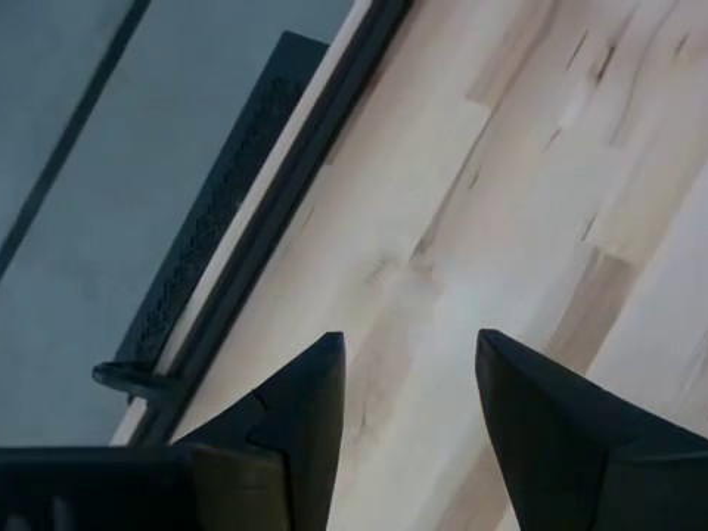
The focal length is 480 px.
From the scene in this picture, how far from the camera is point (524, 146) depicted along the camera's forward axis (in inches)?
12.57

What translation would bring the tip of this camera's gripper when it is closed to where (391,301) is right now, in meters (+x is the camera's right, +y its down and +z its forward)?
(0.013, 0.005, 0.223)

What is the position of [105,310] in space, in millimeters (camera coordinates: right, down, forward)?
(-792, 144, 1535)

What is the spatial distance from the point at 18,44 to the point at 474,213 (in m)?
2.28

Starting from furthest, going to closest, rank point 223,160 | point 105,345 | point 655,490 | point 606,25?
1. point 105,345
2. point 223,160
3. point 606,25
4. point 655,490

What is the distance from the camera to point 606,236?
293mm

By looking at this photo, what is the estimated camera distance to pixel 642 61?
0.30 m

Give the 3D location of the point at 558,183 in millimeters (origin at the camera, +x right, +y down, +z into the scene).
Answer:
(133, -53, 308)

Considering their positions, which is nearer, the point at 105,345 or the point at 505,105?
the point at 505,105

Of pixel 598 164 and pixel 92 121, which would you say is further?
pixel 92 121

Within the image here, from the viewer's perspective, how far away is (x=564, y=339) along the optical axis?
292 mm

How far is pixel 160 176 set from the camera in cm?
155.4

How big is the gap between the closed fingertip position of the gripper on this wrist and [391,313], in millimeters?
222

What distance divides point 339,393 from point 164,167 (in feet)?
5.31

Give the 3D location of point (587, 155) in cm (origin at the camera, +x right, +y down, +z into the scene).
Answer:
(15.1, -7.1, 30.5)

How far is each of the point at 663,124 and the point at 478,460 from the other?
9.49 inches

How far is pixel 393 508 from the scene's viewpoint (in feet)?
1.01

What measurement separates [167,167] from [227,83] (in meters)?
0.33

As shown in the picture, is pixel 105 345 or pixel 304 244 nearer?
pixel 304 244

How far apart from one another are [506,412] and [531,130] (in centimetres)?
27.6

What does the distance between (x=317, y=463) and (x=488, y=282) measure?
10.07 inches

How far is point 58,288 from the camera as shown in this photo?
162.1cm

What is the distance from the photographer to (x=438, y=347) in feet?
1.04

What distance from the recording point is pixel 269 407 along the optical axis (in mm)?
69

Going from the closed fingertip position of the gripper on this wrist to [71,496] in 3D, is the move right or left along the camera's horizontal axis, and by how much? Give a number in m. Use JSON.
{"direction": "left", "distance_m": 0.035}

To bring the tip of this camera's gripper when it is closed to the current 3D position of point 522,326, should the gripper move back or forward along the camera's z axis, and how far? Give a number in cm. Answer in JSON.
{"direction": "forward", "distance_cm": 19.2}

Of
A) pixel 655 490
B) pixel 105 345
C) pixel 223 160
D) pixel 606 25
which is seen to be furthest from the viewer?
pixel 105 345
